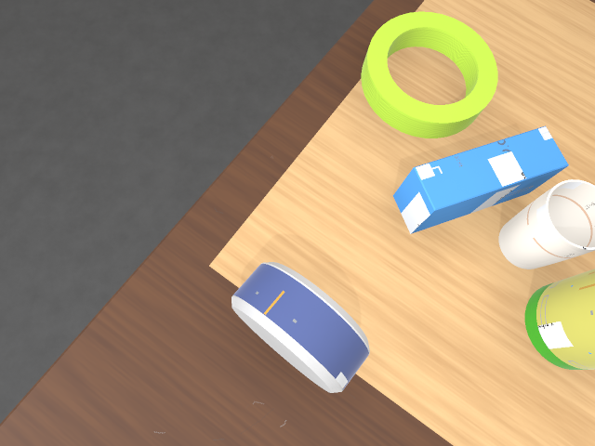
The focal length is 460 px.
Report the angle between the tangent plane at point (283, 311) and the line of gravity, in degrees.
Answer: 76 deg
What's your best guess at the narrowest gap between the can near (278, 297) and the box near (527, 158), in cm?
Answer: 9.6 cm
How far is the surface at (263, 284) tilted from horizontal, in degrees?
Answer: 44 deg
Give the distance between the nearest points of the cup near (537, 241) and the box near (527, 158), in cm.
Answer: 1.2 cm
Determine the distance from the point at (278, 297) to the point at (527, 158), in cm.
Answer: 20.4 cm
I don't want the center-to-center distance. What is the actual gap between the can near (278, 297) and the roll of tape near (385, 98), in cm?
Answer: 16.3 cm
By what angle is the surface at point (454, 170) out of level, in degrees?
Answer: 0 deg
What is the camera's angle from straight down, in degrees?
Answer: 20 deg
